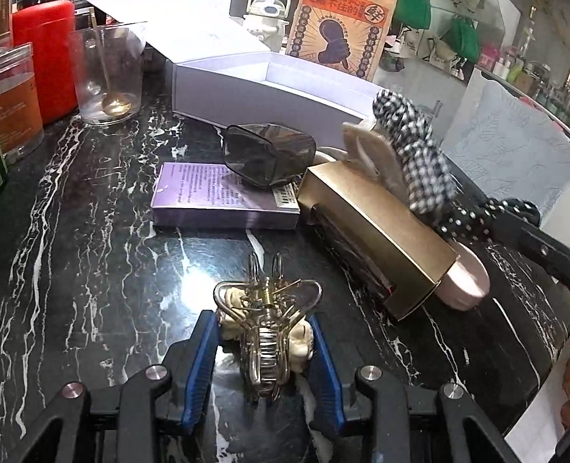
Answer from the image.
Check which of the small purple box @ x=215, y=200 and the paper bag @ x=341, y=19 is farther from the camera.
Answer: paper bag
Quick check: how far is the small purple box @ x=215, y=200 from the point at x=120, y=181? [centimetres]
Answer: 8.4
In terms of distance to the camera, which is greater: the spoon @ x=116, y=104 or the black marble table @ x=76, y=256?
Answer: spoon
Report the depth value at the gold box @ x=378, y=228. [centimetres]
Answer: 14.2
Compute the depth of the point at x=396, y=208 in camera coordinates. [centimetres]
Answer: 16.1
